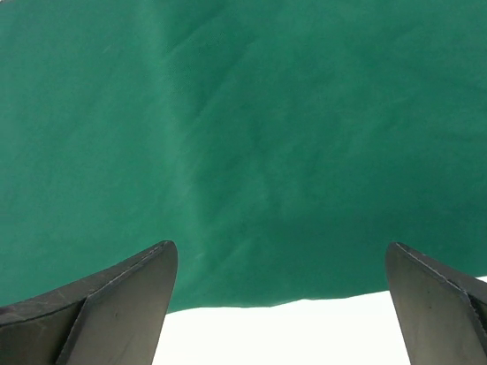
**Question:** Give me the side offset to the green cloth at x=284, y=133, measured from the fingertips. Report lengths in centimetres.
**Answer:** right: 0.5cm

